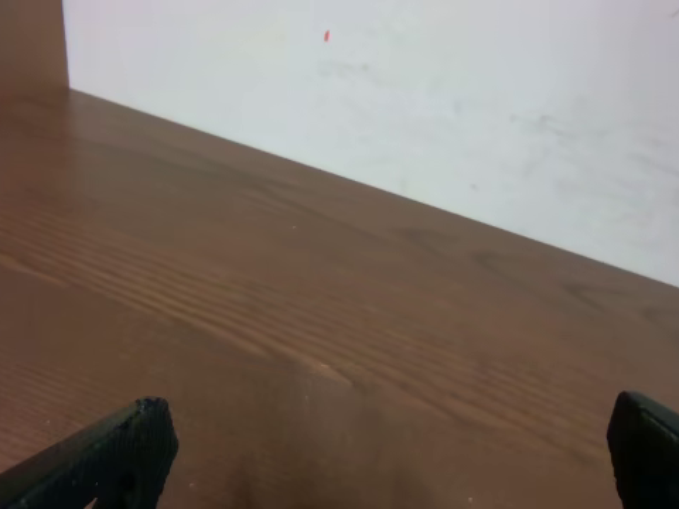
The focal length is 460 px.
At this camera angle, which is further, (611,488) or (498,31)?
(498,31)

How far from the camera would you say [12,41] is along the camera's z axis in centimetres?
61.9

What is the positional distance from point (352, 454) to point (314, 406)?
4.1 cm

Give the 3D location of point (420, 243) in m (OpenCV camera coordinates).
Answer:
(0.095, -0.012, 0.525)

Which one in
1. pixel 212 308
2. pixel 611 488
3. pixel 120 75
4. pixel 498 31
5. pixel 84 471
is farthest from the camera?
pixel 120 75

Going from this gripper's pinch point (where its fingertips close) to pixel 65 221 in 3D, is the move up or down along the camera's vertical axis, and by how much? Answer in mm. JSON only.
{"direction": "up", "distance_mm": 63}

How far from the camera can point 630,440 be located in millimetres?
82

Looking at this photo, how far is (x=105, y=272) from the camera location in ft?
1.24

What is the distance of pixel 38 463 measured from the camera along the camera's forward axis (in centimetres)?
6.9

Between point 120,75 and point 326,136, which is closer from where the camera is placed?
point 326,136

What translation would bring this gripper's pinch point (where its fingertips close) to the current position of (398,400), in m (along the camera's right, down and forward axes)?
(0.034, 0.070, 0.229)

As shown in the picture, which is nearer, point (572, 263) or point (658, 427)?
point (658, 427)

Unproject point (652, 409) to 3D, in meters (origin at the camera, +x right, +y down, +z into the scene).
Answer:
(0.057, 0.028, 0.078)

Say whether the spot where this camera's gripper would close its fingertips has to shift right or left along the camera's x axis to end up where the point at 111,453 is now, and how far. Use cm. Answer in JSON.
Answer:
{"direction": "left", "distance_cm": 4.5}

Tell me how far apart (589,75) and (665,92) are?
0.08 meters

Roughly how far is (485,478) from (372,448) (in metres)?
0.07

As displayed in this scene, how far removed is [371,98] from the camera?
577mm

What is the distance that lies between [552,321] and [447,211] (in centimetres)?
22.2

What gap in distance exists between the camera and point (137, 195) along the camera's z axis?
0.49 metres

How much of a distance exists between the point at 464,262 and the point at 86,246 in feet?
1.21

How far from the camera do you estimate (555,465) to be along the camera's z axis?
29.9cm

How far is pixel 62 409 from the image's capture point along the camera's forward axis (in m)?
0.27

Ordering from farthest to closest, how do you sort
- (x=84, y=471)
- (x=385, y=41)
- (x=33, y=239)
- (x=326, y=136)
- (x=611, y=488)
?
(x=326, y=136)
(x=385, y=41)
(x=33, y=239)
(x=611, y=488)
(x=84, y=471)

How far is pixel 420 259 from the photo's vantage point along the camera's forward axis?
1.621 ft

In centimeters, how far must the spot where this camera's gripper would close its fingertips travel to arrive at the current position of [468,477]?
22.7

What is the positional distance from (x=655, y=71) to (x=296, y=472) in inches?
20.73

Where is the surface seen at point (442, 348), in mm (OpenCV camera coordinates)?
(87, 79, 379)
